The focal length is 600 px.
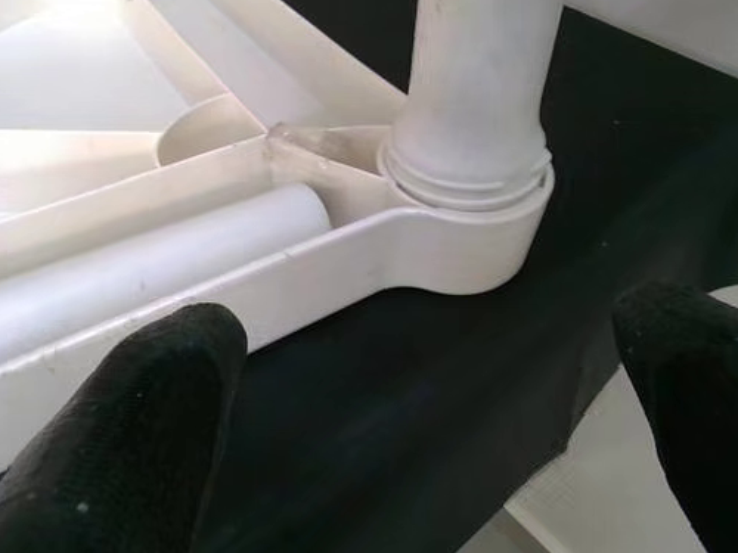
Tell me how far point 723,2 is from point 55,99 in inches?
14.03

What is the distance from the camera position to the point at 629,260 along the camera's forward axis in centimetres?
24.2

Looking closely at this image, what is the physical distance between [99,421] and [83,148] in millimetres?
183

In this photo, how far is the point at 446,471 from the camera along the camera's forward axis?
0.190m

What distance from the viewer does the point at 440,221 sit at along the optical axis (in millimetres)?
185

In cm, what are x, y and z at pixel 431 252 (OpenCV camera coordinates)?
(2.0, -0.8, 19.6)

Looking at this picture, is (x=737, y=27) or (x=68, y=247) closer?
(x=68, y=247)

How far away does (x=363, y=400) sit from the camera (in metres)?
0.190

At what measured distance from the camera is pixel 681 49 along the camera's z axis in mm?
357

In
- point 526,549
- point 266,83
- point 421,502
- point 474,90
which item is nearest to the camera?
point 474,90

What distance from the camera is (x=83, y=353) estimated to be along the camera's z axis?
16.2cm

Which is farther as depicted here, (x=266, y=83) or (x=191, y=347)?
(x=266, y=83)

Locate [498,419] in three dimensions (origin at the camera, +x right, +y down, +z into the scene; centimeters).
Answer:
(4.3, 4.7, 20.1)

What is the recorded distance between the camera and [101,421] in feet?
0.219

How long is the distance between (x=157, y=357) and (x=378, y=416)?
118 millimetres

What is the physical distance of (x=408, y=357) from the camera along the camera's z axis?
0.199 meters

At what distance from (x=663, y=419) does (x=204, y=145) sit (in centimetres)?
18.8

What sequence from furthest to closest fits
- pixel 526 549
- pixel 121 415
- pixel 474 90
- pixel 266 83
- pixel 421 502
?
pixel 526 549 → pixel 266 83 → pixel 421 502 → pixel 474 90 → pixel 121 415

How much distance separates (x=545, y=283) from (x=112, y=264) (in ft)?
0.475

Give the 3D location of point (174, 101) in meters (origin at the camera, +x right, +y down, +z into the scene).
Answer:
(-0.092, -0.083, 0.286)

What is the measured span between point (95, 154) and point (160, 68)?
95mm

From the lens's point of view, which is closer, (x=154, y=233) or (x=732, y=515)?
(x=732, y=515)

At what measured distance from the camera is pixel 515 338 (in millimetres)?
205
